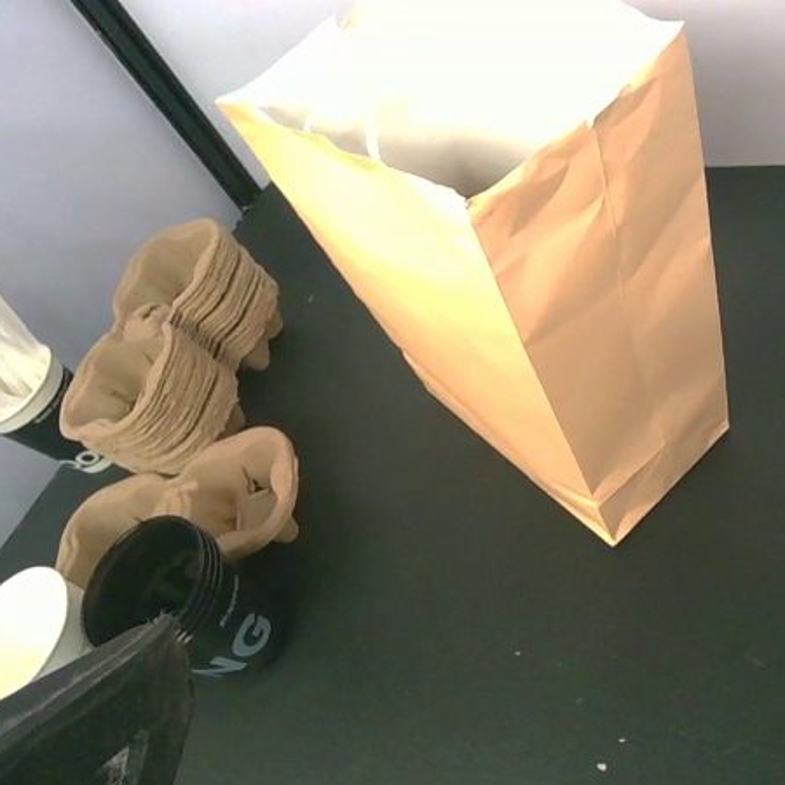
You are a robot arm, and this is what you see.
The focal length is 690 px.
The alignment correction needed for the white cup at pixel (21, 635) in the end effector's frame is 29.4 cm left and 23.0 cm down.
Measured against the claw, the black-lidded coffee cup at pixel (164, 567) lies left.
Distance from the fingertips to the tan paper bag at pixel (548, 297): 19.3 cm.
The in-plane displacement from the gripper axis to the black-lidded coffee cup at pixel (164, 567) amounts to 22.0 cm left and 21.3 cm down.
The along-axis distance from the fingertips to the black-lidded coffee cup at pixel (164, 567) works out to 28.7 cm.
